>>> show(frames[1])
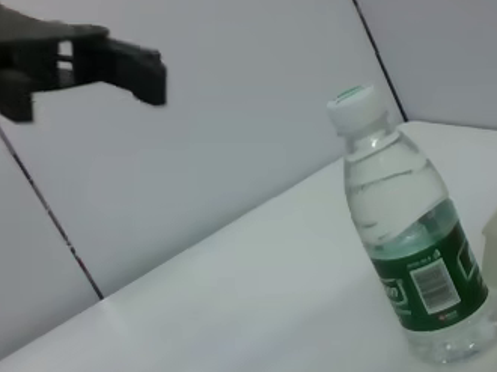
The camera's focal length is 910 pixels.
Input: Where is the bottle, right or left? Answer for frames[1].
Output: right
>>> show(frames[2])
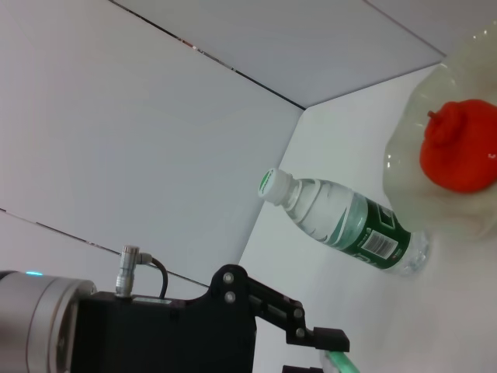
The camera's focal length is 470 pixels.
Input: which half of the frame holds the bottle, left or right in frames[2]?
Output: right
